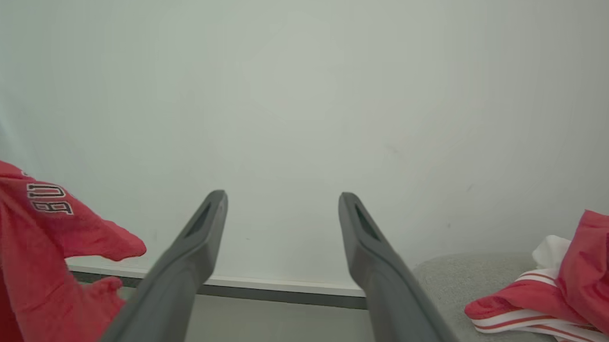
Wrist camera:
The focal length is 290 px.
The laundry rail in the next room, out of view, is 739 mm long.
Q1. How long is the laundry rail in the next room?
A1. The laundry rail is 739 mm long.

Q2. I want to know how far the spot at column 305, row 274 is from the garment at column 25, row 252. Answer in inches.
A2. 24

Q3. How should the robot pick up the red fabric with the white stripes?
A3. Pinch a loose fold gently and lift it slowly so the fabric doesn't snag or stretch.

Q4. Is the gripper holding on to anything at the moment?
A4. No, the gripper's fingers are open with nothing between them.

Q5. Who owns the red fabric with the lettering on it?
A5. Can't tell from the photo.

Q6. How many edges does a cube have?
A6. Twelve edges.

